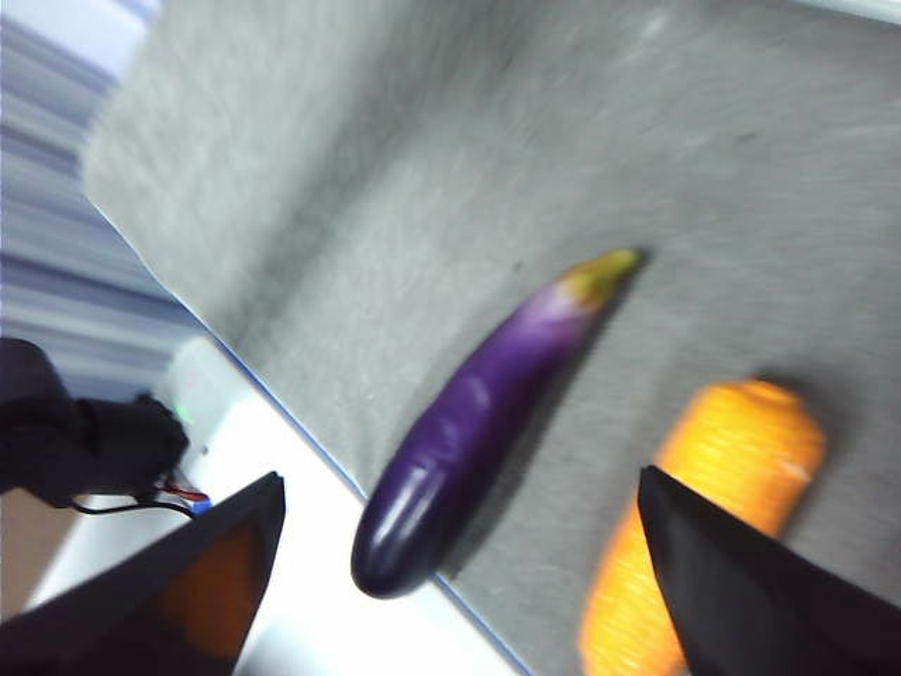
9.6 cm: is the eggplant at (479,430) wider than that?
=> nope
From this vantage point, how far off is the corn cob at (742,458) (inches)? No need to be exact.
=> ~9 in
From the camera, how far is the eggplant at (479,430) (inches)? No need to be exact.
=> ~11 in
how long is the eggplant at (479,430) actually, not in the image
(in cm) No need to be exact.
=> ~18 cm
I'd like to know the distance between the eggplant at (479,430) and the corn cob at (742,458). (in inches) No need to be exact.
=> ~4 in
